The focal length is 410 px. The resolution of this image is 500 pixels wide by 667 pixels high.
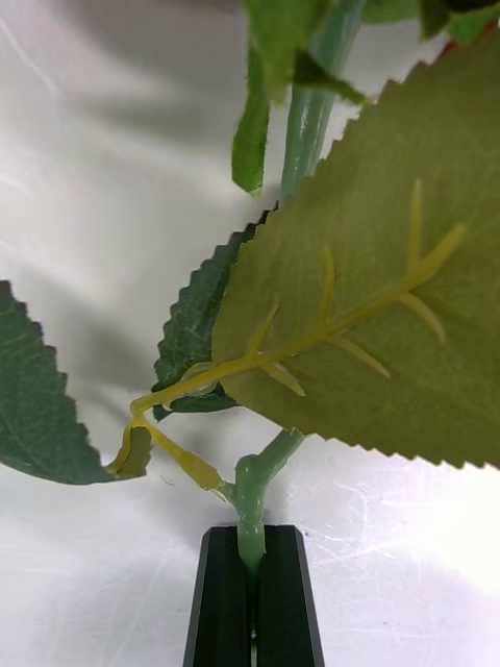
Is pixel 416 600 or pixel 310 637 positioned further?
pixel 416 600

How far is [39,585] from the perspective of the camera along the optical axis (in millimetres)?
100

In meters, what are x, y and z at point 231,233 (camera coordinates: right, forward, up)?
(-0.003, 0.080, 0.020)

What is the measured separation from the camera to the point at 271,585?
0.084 m

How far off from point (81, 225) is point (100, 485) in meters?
0.058

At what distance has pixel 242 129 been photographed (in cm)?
7.4

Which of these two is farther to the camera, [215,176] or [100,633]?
[100,633]

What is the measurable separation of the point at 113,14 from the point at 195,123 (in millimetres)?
21

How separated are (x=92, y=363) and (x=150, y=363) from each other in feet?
0.039

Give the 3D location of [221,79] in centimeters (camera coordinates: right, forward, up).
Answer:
(-0.4, 7.1, 4.5)

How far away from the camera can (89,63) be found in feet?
0.223

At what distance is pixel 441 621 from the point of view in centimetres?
11.7

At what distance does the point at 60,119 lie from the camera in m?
0.070

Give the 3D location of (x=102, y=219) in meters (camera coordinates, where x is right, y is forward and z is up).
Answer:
(-0.026, 0.076, 0.021)

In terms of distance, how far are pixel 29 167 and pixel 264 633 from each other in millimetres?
94

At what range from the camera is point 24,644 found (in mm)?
105

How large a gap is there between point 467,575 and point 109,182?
5.27 inches

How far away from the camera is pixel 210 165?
0.246 feet

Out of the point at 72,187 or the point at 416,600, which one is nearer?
the point at 72,187

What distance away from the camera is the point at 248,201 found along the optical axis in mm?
79
